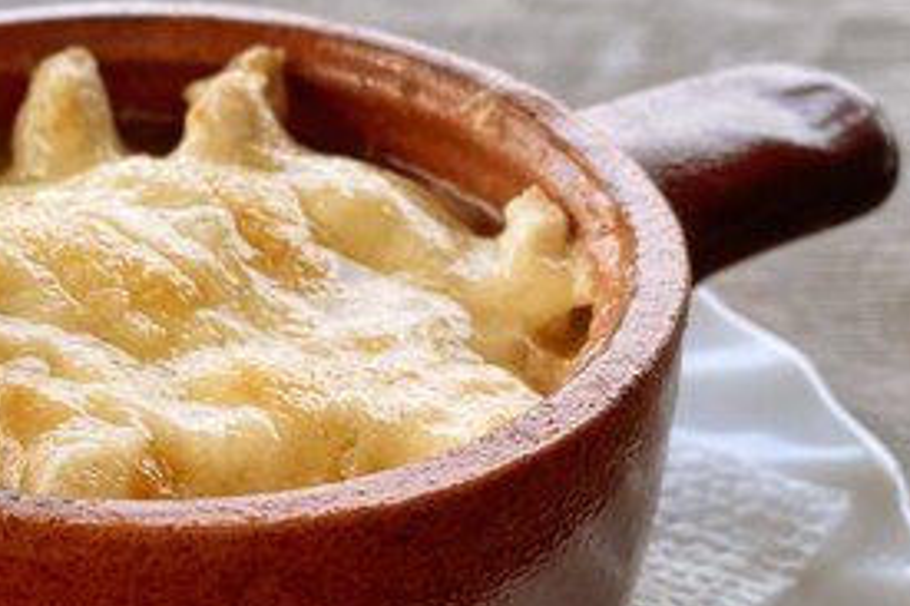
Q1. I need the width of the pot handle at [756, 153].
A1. Roughly 2.3 centimetres.

